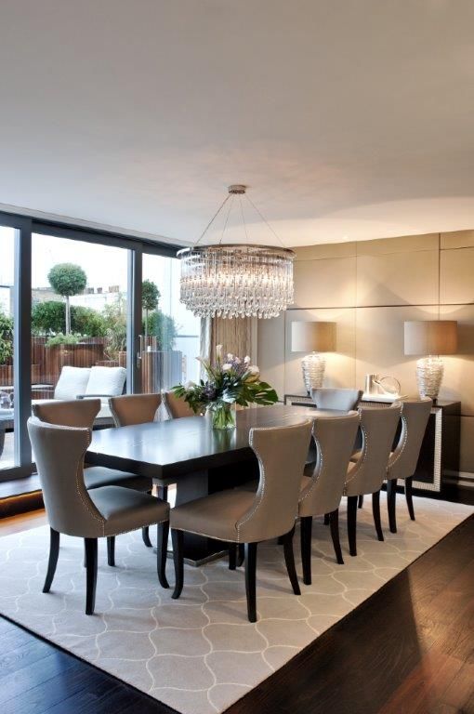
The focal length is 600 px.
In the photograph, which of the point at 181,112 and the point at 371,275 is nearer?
the point at 181,112

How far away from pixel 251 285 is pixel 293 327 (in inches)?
91.5

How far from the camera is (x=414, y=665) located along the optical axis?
2693mm

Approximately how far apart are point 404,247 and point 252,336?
2.23 meters

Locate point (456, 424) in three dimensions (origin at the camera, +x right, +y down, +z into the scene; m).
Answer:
(2.17, 0.66, 5.94)

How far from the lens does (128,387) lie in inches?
256

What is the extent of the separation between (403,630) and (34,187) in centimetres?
379

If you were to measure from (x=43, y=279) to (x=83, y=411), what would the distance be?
1.75 metres

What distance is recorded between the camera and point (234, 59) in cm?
244

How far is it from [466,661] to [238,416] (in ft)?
8.49

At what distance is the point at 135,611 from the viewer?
10.5 feet

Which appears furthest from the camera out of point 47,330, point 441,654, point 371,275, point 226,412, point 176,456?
point 371,275

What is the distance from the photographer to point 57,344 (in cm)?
571

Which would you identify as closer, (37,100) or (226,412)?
(37,100)

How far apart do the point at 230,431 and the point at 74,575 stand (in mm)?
1343

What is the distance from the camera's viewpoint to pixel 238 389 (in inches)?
164

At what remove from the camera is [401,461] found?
4.54 m

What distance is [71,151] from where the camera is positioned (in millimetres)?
3605

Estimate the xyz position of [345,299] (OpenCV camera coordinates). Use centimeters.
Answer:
(123, -65, 686)

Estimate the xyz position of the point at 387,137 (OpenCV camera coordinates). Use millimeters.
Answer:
(828, -1212, 3324)

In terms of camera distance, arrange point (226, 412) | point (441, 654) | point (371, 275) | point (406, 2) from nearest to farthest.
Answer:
point (406, 2) → point (441, 654) → point (226, 412) → point (371, 275)

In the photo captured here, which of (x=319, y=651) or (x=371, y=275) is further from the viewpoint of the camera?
(x=371, y=275)

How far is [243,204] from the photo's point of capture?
494 centimetres
